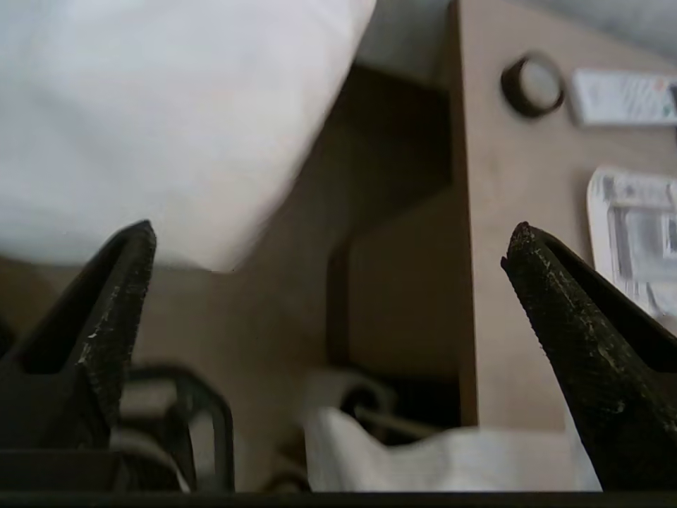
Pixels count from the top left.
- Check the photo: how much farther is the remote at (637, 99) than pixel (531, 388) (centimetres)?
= 10.9
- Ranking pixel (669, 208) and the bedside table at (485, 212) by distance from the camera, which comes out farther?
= pixel (669, 208)
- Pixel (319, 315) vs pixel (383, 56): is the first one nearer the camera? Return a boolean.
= False
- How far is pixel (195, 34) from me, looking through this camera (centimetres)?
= 31.9
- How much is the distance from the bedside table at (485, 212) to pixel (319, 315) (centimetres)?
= 50.1
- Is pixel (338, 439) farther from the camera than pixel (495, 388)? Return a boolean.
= False
